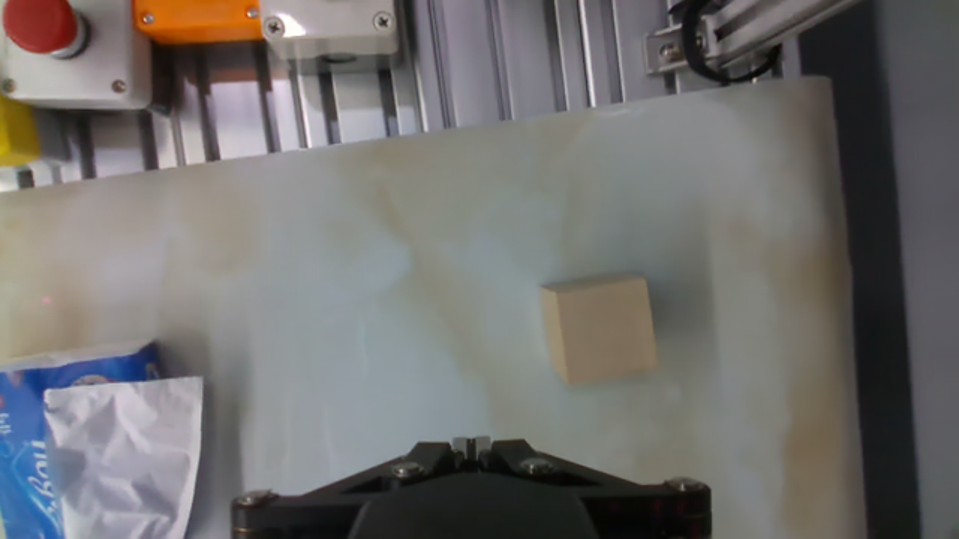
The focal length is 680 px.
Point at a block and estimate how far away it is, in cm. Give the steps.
Location: (597, 313)
Edge pixels: (592, 279), (607, 378)
Size in the image = sqrt((607 - 592)^2 + (378 - 279)^2) = 100 px
Actual size: about 6.4 cm
Distance from the camera = focal length * actual size / size in the image = 680 * 6.4 / 100 = 43.5 cm
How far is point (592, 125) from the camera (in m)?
0.48
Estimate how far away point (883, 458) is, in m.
0.58
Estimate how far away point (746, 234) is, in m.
0.50
